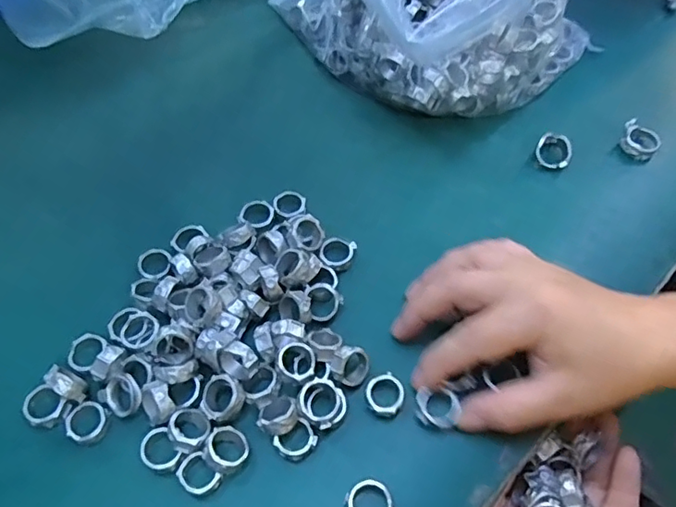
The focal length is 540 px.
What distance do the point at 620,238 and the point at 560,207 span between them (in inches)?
1.69

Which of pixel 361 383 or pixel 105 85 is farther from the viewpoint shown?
pixel 105 85

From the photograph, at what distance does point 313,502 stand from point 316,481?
10 millimetres

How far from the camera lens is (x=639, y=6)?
493 mm

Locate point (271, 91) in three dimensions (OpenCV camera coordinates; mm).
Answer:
(-54, -132, 441)

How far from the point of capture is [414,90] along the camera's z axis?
384 millimetres

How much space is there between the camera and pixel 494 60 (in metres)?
0.384

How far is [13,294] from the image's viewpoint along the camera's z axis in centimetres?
33.1

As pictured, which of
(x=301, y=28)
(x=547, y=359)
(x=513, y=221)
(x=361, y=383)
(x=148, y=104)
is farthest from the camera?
(x=301, y=28)

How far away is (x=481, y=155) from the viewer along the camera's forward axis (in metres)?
0.397

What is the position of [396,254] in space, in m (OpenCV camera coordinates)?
(0.039, 0.001, 0.358)

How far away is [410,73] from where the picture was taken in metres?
0.383

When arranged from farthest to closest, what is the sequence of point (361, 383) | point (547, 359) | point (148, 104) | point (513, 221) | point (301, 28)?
point (301, 28), point (148, 104), point (513, 221), point (361, 383), point (547, 359)

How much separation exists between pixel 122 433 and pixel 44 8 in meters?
0.344

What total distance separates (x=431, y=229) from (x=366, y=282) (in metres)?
0.059

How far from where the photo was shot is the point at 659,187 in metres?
0.384

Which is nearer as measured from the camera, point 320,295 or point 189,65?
point 320,295

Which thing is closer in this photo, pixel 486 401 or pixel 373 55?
pixel 486 401

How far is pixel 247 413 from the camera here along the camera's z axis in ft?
0.957

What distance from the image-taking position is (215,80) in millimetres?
449

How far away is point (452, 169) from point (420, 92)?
5.9 centimetres

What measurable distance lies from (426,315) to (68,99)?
0.333 meters

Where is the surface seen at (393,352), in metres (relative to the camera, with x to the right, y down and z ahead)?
(0.034, 0.061, 0.335)
